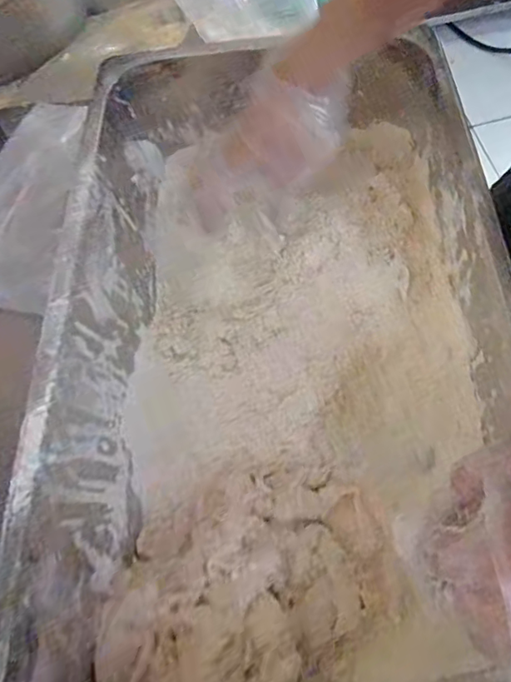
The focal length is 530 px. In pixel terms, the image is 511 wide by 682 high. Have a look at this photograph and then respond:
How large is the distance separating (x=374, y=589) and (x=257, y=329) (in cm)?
22.2

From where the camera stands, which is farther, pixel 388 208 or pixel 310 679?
pixel 388 208

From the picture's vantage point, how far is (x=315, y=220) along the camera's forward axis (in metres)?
0.51

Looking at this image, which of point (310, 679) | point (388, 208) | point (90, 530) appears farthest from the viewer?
point (388, 208)

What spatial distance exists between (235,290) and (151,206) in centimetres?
11.9

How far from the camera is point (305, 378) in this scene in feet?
1.65

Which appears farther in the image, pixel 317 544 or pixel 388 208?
pixel 388 208

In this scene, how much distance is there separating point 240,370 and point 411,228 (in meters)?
0.20

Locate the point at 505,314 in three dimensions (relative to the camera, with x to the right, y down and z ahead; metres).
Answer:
(0.178, -0.019, 0.360)

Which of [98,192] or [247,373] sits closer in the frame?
[98,192]

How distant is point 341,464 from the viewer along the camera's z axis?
0.48 metres

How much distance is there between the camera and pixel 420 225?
498 mm

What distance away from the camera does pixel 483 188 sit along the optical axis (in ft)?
1.20

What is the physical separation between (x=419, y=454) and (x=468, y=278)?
153 mm

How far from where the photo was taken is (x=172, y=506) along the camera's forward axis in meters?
0.47

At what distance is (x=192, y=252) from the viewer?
1.853 ft

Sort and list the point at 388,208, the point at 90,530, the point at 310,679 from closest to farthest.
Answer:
the point at 310,679 < the point at 90,530 < the point at 388,208

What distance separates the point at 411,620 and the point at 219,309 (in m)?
0.29

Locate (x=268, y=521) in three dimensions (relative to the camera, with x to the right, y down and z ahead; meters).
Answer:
(0.019, 0.127, 0.466)

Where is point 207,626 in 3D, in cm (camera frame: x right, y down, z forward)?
(-2.1, 17.6, 43.1)

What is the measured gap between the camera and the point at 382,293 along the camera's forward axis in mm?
492

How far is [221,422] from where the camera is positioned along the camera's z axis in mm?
498

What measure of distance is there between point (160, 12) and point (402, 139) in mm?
388
